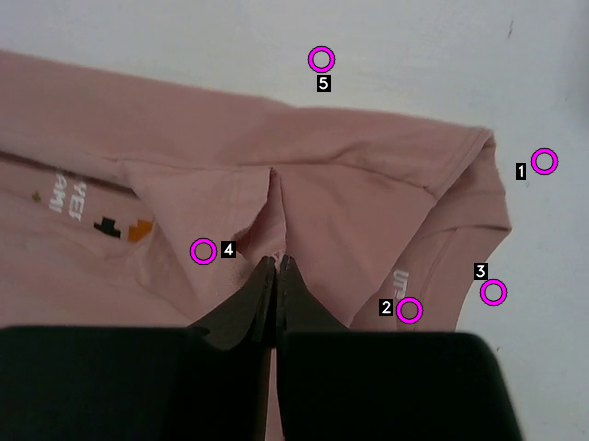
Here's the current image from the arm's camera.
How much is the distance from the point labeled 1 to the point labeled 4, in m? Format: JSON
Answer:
{"answer_m": 0.235}
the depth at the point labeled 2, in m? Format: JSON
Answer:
{"answer_m": 0.250}
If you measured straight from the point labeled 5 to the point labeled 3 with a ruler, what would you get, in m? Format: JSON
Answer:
{"answer_m": 0.211}
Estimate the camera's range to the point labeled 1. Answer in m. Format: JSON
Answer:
{"answer_m": 0.242}
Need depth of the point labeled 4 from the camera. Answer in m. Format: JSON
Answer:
{"answer_m": 0.228}
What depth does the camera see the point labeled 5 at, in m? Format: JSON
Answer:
{"answer_m": 0.278}
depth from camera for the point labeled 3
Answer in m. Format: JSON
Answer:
{"answer_m": 0.242}
